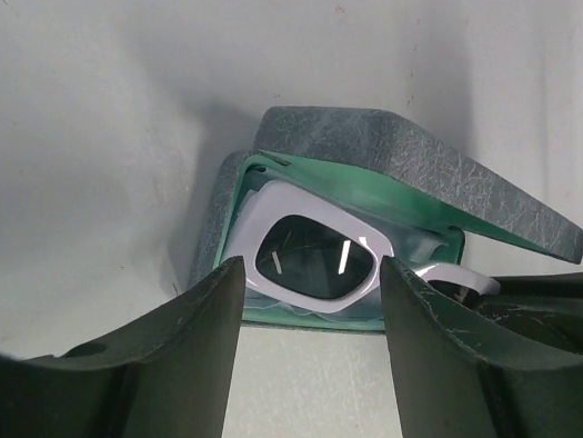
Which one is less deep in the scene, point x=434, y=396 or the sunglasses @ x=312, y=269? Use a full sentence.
Of point x=434, y=396 and the sunglasses @ x=312, y=269, the lower depth value goes to point x=434, y=396.

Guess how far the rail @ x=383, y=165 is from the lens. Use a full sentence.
I don't see a rail.

